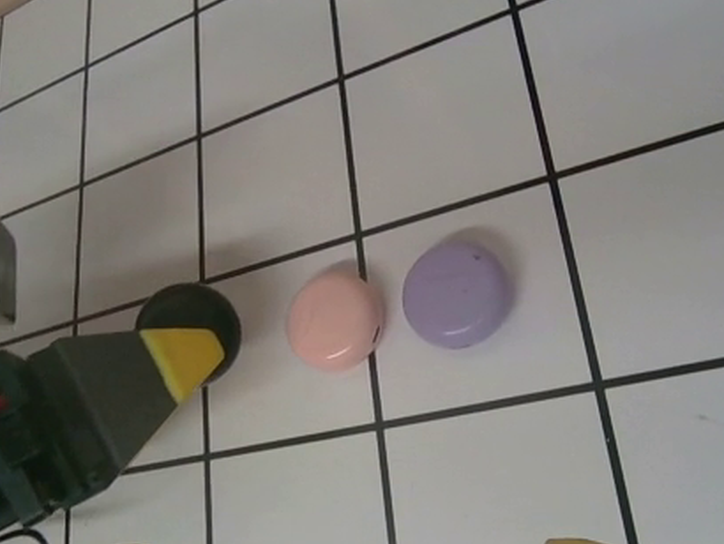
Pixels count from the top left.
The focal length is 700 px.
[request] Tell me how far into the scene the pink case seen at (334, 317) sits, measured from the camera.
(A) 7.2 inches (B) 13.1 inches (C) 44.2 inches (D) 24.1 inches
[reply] (B)
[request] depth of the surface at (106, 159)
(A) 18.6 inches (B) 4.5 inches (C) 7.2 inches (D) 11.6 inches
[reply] (A)
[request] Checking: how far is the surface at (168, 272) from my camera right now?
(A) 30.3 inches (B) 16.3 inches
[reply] (B)
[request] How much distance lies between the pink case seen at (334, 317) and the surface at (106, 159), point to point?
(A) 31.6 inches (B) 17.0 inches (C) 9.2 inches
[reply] (C)
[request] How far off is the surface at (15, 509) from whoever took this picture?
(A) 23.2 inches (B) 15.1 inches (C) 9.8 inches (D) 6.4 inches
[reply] (C)
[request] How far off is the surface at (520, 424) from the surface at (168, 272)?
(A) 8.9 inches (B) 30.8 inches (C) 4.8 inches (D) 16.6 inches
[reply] (A)
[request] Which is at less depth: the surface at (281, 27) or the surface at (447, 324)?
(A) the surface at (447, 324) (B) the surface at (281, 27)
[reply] (A)
